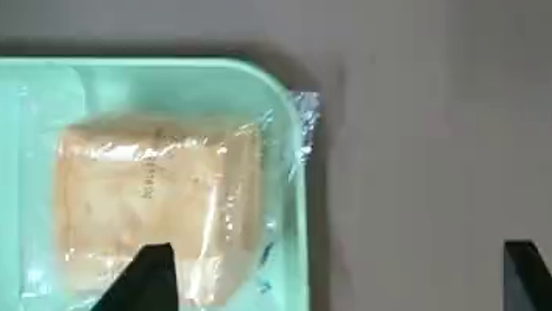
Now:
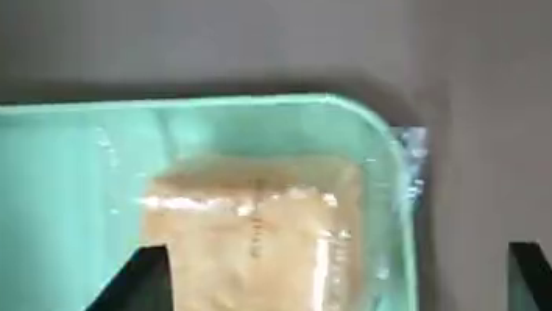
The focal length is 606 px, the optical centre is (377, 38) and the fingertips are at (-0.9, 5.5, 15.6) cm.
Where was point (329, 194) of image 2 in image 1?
[221, 144]
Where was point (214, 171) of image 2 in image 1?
[122, 122]
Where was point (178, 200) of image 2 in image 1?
[87, 146]
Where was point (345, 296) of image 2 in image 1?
[237, 241]
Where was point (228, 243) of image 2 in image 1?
[128, 185]
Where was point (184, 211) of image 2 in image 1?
[92, 156]
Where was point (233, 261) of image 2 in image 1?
[131, 201]
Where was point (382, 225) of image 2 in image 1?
[275, 179]
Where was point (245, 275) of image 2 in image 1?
[141, 214]
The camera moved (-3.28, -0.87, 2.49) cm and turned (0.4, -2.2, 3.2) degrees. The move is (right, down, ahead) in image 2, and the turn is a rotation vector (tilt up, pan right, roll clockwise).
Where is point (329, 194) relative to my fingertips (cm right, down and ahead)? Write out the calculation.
In image 1: (221, 144)
Lens distortion: small
With the camera's turn undone = (221, 144) rotated by (-0.4, 2.2, -3.2) degrees = (252, 155)
Disparity in x = 252 - 329 = -77 px
Pixels from centre = 252 - 377 = -125 px
Depth = (focal length × move right - pixels from centre × move ahead) / disparity = (606 × (-3.28) - (-125) × 2.49) / (-77) = (-1987.68 - (-311.25)) / (-77) = -1676.43 / (-77) = 21.8 cm
Right of the camera = (x - centre x) × depth / focal length = (329 - 377) × 21.8 / 606 = -1.7 cm
Down from the camera = (y - centre y) × depth / focal length = (194 - 38) × 21.8 / 606 = 5.6 cm
From the fingertips = (right, down, depth) - fingertips = (-1.7, 5.6, 21.8) - (-0.9, 5.5, 15.6) = (-0.8, 0.1, 6.2) cm
Between the fingers? no
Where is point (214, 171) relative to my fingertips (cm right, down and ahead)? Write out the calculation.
In image 1: (122, 122)
Lens distortion: small
With the camera's turn undone = (122, 122) rotated by (-0.4, 2.2, -3.2) degrees = (154, 138)
Disparity in x = 154 - 214 = -60 px
Pixels from centre = 154 - 377 = -223 px
Depth = (focal length × move right - pixels from centre × move ahead) / disparity = (606 × (-3.28) - (-223) × 2.49) / (-60) = (-1987.68 - (-555.27)) / (-60) = -1432.41 / (-60) = 23.9 cm
Right of the camera = (x - centre x) × depth / focal length = (214 - 377) × 23.9 / 606 = -6.4 cm
Down from the camera = (y - centre y) × depth / focal length = (171 - 38) × 23.9 / 606 = 5.2 cm
From the fingertips = (right, down, depth) - fingertips = (-6.4, 5.2, 23.9) - (-0.9, 5.5, 15.6) = (-5.5, -0.3, 8.3) cm
Between the fingers? no
